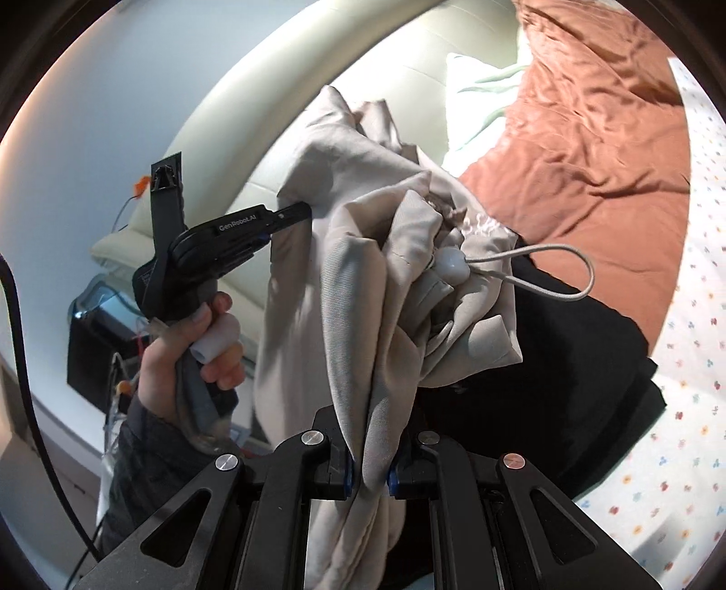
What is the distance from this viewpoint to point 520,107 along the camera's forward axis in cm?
37.9

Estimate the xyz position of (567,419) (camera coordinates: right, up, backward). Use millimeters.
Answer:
(118, -64, -123)

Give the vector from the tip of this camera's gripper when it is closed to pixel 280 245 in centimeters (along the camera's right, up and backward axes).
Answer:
(-5.2, 7.5, -2.7)

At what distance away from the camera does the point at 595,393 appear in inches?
4.55

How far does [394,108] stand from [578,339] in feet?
1.981

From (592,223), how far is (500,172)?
159 millimetres

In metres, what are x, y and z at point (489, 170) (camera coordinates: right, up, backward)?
(0.191, 0.218, -0.362)

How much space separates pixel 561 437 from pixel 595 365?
0.048m

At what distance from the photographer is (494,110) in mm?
443

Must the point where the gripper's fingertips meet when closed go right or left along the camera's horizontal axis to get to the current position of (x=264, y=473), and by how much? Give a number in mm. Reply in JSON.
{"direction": "left", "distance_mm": 30}

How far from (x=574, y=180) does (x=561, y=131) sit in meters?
0.136

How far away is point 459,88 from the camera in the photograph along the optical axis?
471 millimetres

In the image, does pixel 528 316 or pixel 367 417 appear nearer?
pixel 367 417

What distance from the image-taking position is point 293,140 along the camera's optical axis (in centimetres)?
50.3

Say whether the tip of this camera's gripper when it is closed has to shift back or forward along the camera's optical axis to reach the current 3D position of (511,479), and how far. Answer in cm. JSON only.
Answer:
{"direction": "back", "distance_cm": 7.3}

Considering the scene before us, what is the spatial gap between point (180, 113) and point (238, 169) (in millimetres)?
322

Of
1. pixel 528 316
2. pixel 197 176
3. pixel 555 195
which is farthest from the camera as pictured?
pixel 197 176

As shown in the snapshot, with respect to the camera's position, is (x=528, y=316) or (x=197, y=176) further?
(x=197, y=176)

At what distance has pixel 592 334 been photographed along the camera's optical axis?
133 mm

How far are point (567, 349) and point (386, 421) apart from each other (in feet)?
0.459

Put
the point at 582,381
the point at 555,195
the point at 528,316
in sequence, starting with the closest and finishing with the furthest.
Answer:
the point at 582,381 → the point at 528,316 → the point at 555,195

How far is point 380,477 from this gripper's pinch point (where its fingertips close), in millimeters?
55

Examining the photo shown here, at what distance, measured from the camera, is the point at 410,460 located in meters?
0.074

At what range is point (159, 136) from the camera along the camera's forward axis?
48.5cm

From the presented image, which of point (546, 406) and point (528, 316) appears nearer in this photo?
point (546, 406)

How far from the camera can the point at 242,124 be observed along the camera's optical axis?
1.536 ft

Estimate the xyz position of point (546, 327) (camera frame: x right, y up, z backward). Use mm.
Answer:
(125, -11, -165)
